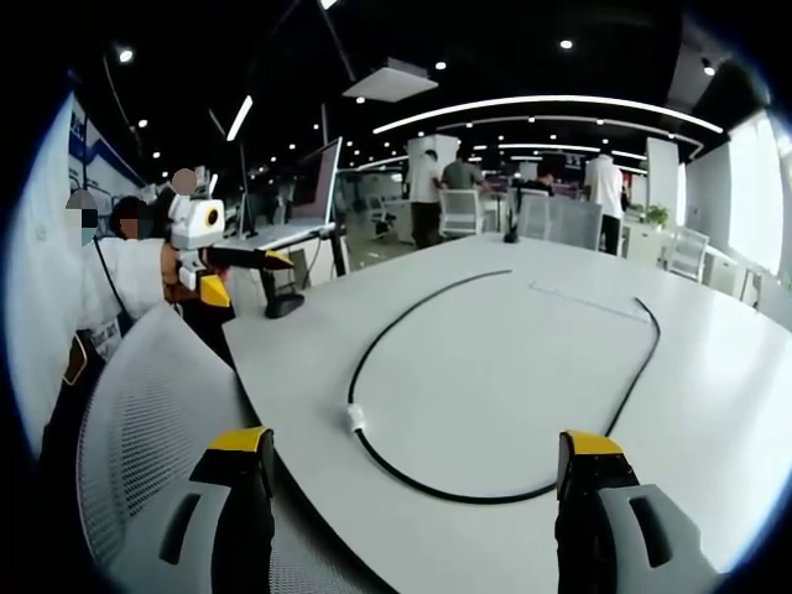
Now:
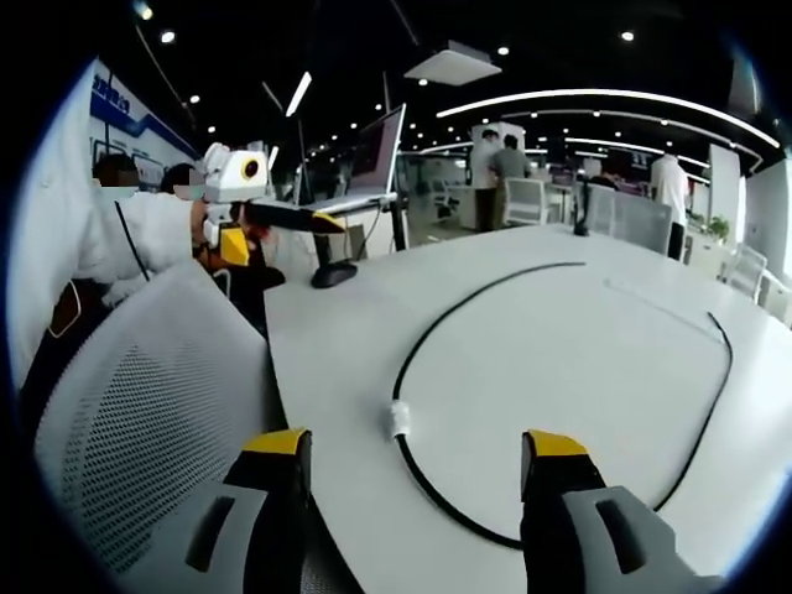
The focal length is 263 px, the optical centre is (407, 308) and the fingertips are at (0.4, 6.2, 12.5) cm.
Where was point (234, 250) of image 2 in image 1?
[217, 295]
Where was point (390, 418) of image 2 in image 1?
[348, 418]
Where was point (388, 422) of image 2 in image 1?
[347, 421]
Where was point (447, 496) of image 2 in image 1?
[404, 472]
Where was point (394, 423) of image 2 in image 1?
[351, 421]
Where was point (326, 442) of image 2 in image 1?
[299, 442]
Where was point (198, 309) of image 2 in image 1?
[177, 349]
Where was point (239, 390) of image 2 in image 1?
[222, 414]
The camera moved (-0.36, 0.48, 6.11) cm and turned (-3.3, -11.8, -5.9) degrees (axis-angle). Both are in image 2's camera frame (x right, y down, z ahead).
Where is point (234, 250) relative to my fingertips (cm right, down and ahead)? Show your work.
Match in image 1: (217, 295)
Lens distortion: too large to triangulate
Depth by eye ≈ 21.3 cm
Right of the camera ≈ -17.0 cm
Down from the camera ≈ -5.7 cm
Offset = (right, down, depth) - fingertips = (-17.0, -5.7, 21.3) - (0.4, 6.2, 12.5) = (-17.4, -11.9, 8.8) cm
Is that point where the fingertips would close? no
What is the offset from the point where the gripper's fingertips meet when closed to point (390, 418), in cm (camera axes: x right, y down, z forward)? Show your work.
Match in image 1: (348, 418)
Lens distortion: too large to triangulate
Depth by eye ≈ 20.7 cm
Right of the camera ≈ -1.4 cm
Down from the camera ≈ 9.3 cm
Offset = (right, down, depth) - fingertips = (-1.4, 9.3, 20.7) - (0.4, 6.2, 12.5) = (-1.8, 3.1, 8.2) cm
Is that point where the fingertips would close? no
